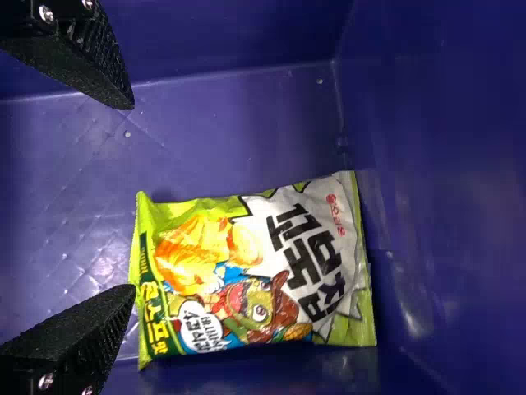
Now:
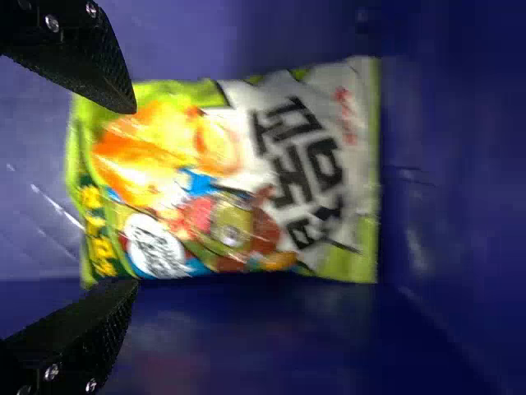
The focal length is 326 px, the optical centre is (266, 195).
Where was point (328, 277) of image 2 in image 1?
[339, 344]
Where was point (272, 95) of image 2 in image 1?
[281, 204]
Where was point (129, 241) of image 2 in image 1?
[181, 323]
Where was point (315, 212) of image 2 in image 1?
[323, 290]
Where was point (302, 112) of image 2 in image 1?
[304, 214]
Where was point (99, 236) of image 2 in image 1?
[156, 321]
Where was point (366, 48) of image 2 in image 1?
[346, 163]
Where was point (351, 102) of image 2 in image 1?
[339, 204]
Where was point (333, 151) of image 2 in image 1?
[331, 241]
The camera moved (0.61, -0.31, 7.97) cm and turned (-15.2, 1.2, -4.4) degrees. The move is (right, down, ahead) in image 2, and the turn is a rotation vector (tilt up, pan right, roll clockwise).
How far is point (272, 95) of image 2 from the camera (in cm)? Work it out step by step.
Same point in image 1: (281, 204)
Lens distortion: small
With the camera's turn undone = (281, 204) rotated by (15.2, -1.2, 4.4) degrees = (277, 117)
Shift in y = 117 - 95 = 22 px
Pixels from centre = 117 - 195 = -78 px
Depth = (focal length · move down - pixels from centre · move ahead) / shift = (326 · (-0.31) - (-78) · 7.97) / 22 = (-101.06 - (-621.66)) / 22 = 520.6 / 22 = 23.7 cm
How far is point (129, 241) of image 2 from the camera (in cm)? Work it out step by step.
Same point in image 1: (181, 323)
Lens distortion: small
With the camera's turn undone = (181, 323) rotated by (15.2, -1.2, 4.4) degrees = (173, 225)
Shift in x = 173 - 129 = 44 px
Pixels from centre = 173 - 266 = -93 px
Depth = (focal length · move right - pixels from centre · move ahead) / shift = (326 · 0.61 - (-93) · 7.97) / 44 = (198.86 - (-741.21)) / 44 = 940.07 / 44 = 21.4 cm
